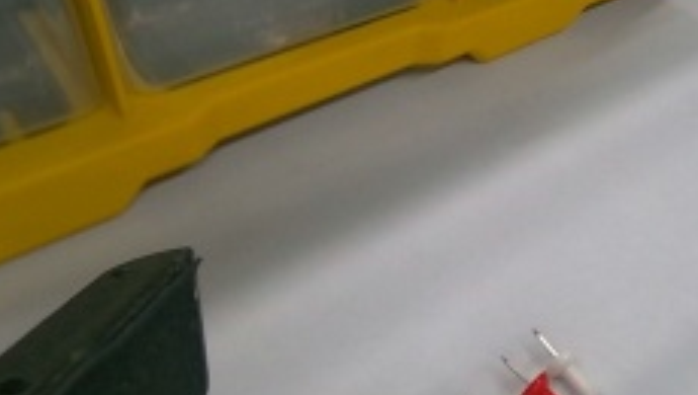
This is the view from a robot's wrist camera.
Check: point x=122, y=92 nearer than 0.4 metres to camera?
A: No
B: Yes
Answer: B
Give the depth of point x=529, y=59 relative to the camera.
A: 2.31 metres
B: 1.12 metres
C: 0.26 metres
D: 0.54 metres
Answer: C
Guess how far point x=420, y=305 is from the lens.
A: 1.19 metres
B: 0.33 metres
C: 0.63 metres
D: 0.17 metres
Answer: D
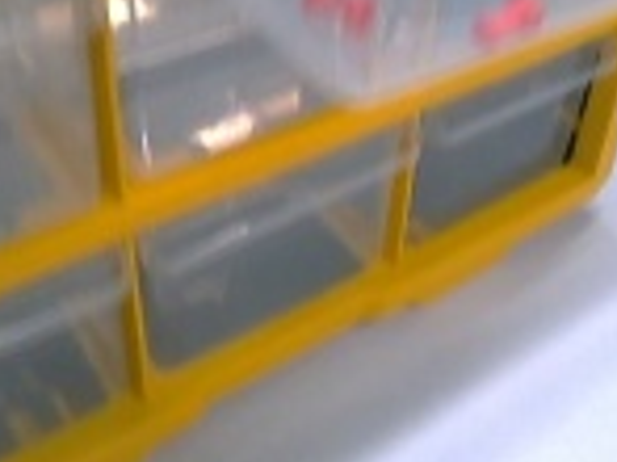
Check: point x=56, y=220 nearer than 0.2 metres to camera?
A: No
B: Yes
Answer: A
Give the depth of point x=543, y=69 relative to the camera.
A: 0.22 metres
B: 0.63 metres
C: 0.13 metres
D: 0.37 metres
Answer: D
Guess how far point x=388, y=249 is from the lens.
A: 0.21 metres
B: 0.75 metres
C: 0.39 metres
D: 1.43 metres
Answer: C
